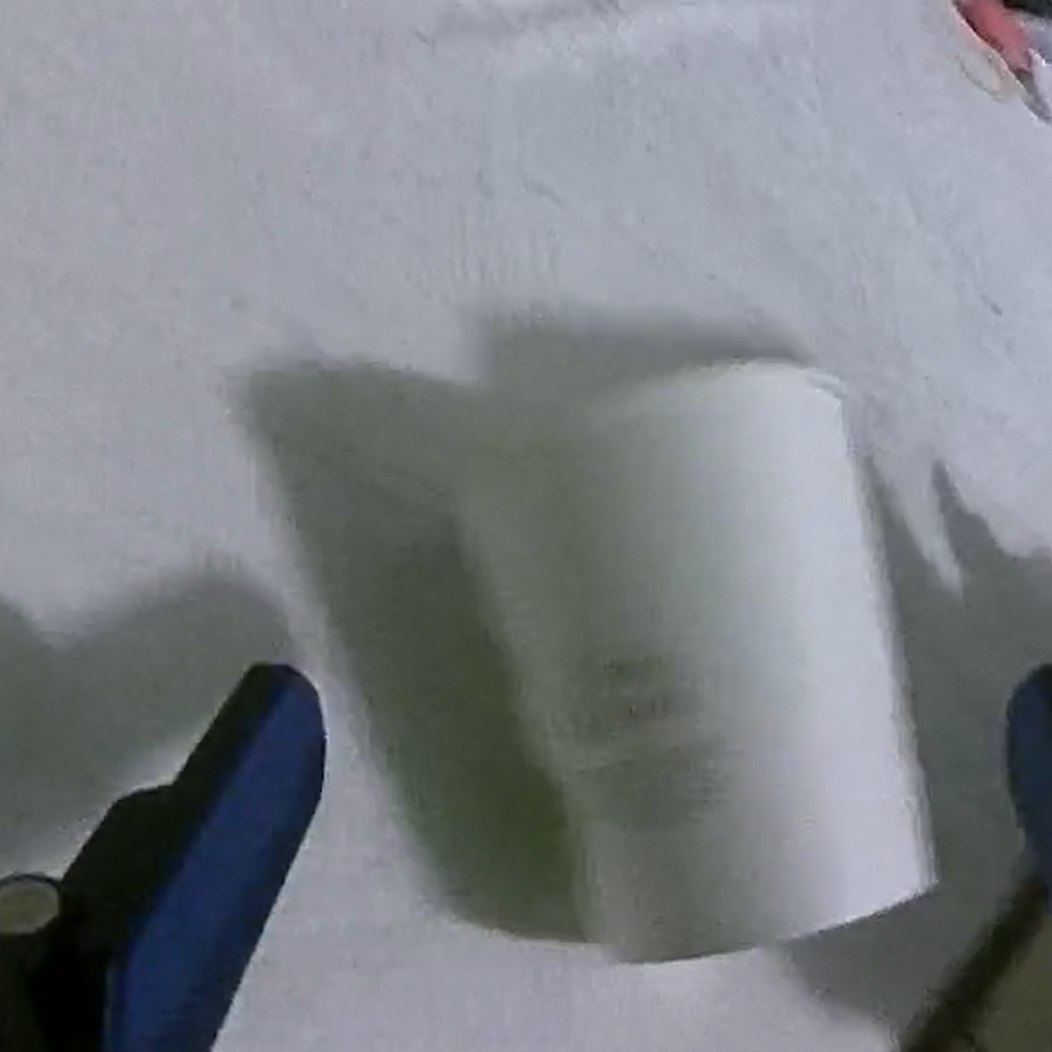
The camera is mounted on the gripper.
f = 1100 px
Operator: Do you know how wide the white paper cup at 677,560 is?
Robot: 6.0 centimeters
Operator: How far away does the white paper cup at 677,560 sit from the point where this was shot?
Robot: 15.5 centimeters
